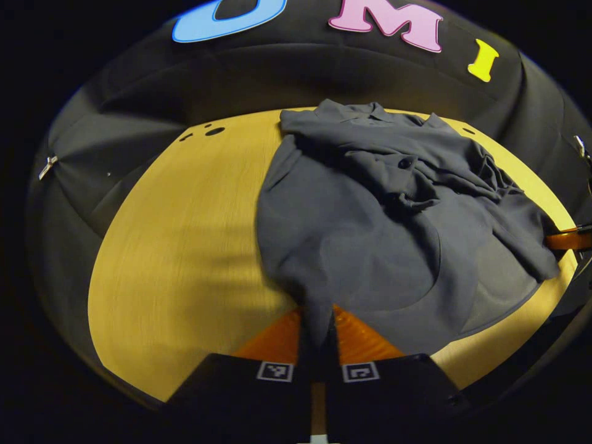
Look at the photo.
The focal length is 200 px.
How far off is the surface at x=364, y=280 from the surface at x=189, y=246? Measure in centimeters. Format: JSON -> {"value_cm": 17.4}
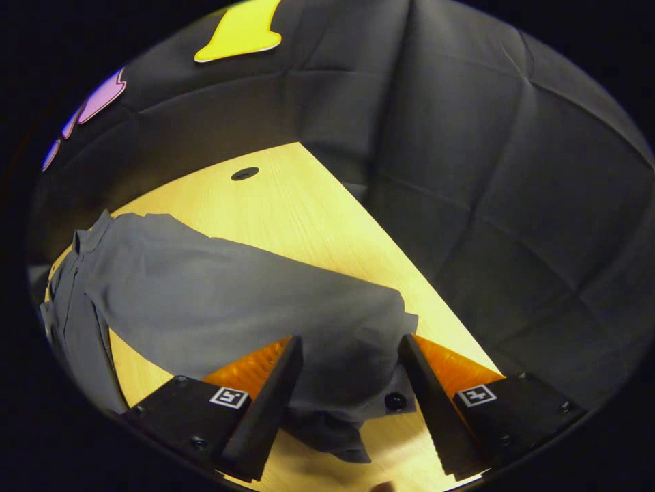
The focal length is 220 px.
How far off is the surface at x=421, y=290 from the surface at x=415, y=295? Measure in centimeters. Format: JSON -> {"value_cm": 0.8}
